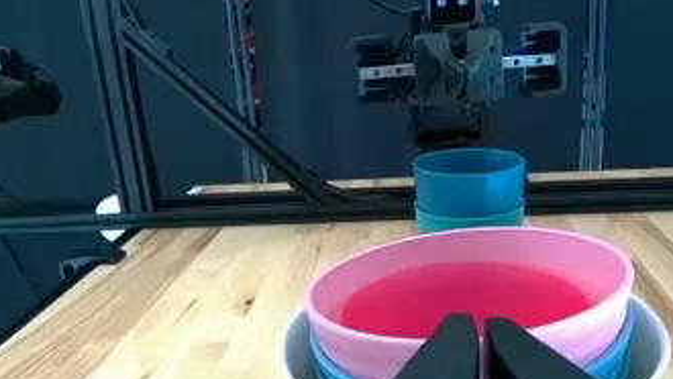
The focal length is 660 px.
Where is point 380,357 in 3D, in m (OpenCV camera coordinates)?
(0.018, 0.066, 0.256)

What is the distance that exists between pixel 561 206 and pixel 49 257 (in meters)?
0.628

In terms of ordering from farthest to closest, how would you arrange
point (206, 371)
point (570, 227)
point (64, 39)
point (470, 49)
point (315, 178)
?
1. point (64, 39)
2. point (315, 178)
3. point (570, 227)
4. point (470, 49)
5. point (206, 371)

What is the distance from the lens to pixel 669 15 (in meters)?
1.544

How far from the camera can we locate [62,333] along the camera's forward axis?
0.577 m

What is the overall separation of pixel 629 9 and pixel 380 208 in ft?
3.634

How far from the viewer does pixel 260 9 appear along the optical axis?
1.812 meters

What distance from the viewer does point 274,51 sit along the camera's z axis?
1834mm

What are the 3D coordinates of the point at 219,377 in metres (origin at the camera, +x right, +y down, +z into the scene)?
(-0.082, 0.135, 0.476)

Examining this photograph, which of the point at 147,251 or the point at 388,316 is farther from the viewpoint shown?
the point at 147,251

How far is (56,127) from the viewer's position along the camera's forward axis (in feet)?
5.833

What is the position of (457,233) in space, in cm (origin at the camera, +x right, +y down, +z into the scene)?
(7.3, 2.6, 38.7)

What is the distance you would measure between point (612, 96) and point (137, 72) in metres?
1.228

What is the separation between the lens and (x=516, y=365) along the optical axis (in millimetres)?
81

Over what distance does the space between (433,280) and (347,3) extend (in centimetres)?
147.8

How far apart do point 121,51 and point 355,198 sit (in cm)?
31.4

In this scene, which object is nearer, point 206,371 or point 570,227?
point 206,371

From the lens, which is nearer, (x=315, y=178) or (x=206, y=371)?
(x=206, y=371)

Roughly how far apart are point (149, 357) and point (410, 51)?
33.2 cm

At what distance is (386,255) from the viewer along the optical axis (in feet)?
1.249

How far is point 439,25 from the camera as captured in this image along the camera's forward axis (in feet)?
1.931

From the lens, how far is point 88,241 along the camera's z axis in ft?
2.758

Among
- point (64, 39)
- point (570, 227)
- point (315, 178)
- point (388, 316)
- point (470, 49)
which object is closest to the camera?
point (388, 316)
